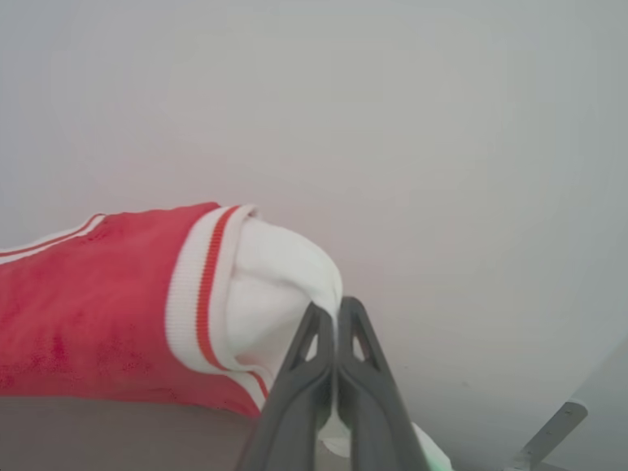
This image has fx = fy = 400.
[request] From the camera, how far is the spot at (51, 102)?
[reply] approx. 12.4 inches
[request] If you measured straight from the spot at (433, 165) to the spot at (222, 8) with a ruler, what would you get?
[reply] approx. 6.9 inches
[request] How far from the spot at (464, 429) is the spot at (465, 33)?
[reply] approx. 17.2 inches
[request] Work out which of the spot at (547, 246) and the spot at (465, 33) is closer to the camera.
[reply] the spot at (465, 33)
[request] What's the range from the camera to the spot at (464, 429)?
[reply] approx. 18.7 inches
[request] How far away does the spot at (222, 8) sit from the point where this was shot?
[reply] approx. 10.1 inches
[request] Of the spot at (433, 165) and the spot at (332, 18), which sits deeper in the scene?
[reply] the spot at (433, 165)
